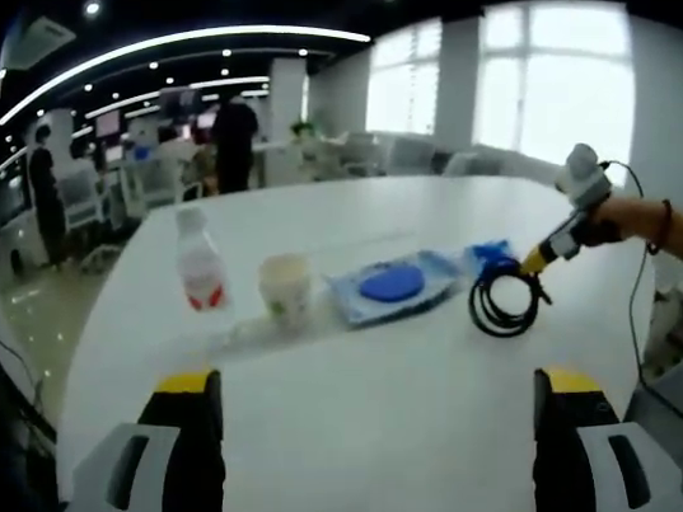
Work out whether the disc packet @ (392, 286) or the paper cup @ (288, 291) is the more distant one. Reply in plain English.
The disc packet is more distant.
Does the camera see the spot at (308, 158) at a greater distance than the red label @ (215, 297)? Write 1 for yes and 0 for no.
1
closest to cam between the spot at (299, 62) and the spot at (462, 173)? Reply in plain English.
the spot at (462, 173)
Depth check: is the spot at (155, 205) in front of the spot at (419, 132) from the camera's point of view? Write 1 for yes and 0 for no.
1
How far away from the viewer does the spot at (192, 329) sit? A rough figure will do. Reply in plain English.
Estimated at 33cm.
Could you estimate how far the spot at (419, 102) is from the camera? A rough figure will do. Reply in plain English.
Somewhere near 310cm.
